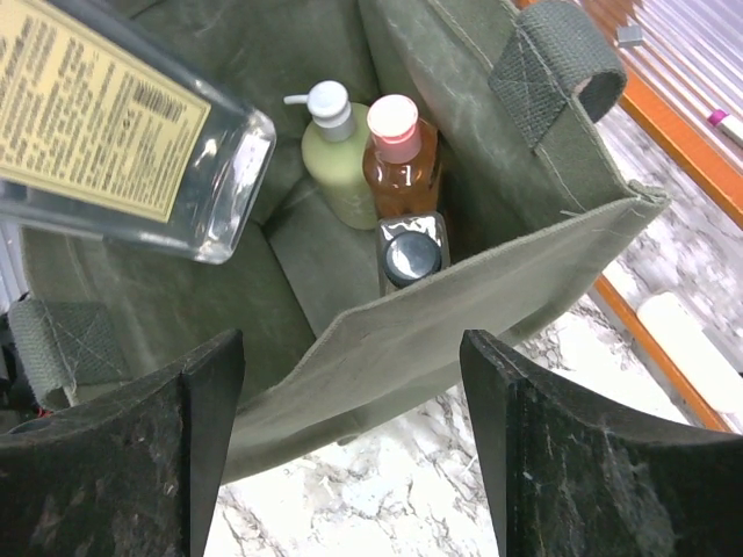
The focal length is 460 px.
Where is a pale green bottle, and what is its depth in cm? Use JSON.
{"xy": [337, 136], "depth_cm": 34.7}
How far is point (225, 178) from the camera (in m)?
0.20
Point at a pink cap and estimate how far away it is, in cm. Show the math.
Location: (392, 115)
Edges: (390, 95), (398, 163)
Size in the image = √((398 − 390)² + (163 − 95)²) = 68 px
Real size ≈ 4.1 cm
Distance = focal length × real size ÷ size in the image = 460 × 4.1 ÷ 68 = 27.7 cm
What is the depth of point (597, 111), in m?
0.16
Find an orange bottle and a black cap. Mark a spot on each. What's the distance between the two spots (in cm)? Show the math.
Orange bottle: at (401, 157), depth ≈ 28.9 cm
Black cap: at (411, 260), depth ≈ 27.3 cm
Gap in the image plane ≈ 6.6 cm
Depth gap = 28.9 − 27.3 = 1.6 cm
Straight-line distance = √(gap in the image plane² + depth gap²) = √(6.6² + 1.6²) = 6.8 cm
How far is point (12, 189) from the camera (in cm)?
13.9
